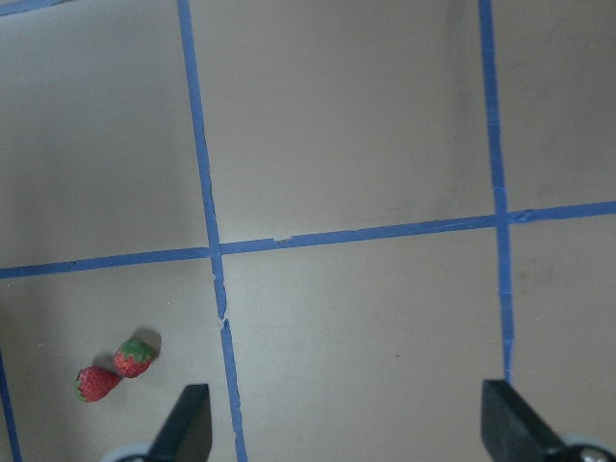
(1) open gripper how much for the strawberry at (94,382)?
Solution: About 2.9 centimeters.
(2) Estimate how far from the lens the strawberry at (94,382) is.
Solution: About 40.2 centimeters.
